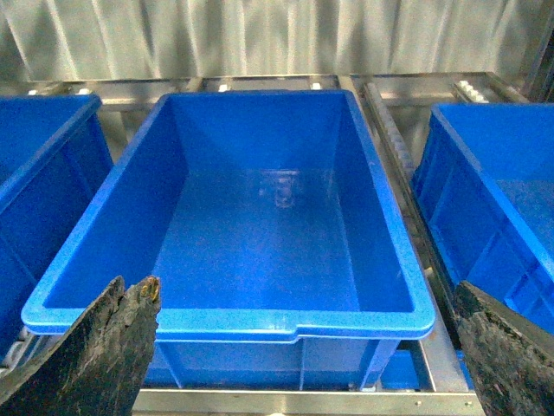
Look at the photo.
Is it the case that the point at (109, 315) is closer to the camera than the point at (310, 256)? Reply YES or NO.
YES
Estimate how far from the lens the point at (436, 121) is. Roughly is fine. Tell me briefly.
The camera is 578 millimeters from the point at (436, 121).
Of the two, the point at (246, 174) and the point at (175, 229), which one is farther back? Tell me briefly.
The point at (246, 174) is the farther one.
Straight-line distance, the point at (310, 256) to the point at (365, 142)? Roughly is fine. Tell me briefly.
It comes to 202 millimeters.
Pick the nearer of the point at (73, 342) and the point at (365, 142). Tell me briefly.
The closer one is the point at (73, 342).
How far from the point at (436, 121) is the point at (246, 174)? Roughly is fine. Tell me briefly.
Best guess: 389 millimeters.
